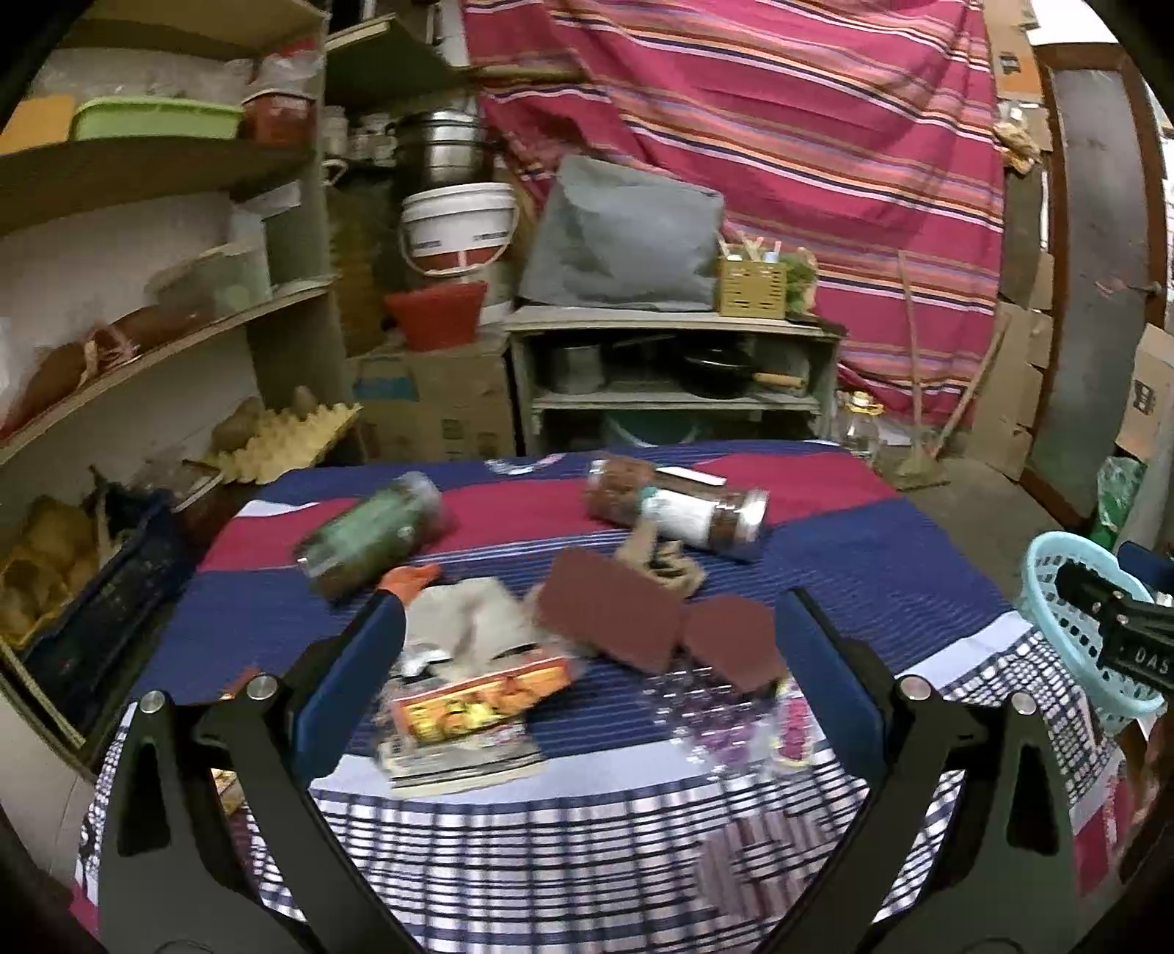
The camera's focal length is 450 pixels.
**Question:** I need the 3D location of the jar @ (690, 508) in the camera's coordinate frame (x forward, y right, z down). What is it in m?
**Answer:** (0.329, 0.077, 0.030)

